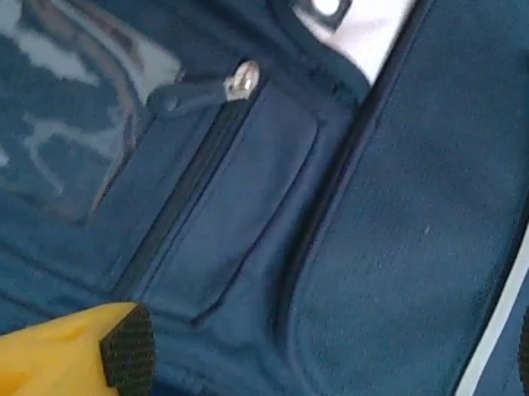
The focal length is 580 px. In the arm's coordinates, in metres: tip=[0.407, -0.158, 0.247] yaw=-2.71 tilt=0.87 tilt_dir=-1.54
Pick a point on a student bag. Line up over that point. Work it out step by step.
Student bag: pixel (447, 209)
Where the gripper would land: (171, 321)
Offset right in the picture ≈ 0.121 m
Offset up in the picture ≈ 0.051 m
Picture right, in the arm's axes = (cos(yaw), sin(yaw)) = (cos(-2.71), sin(-2.71)) = (-0.908, -0.418)
Picture up, in the arm's axes = (-sin(yaw), cos(yaw)) = (0.418, -0.908)
Move = offset right × picture right + offset up × picture up = 0.121 × (-0.908, -0.418) + 0.051 × (0.418, -0.908) = (-0.089, -0.097) m
New position = tip + move = (0.407, -0.158) + (-0.089, -0.097) = (0.318, -0.255) m
Distance to move = √((-0.089)² + (-0.097)²) = 0.132 m
Lined up to begin with (within 0.02 m)? 0.132 ≥ 0.02, so no
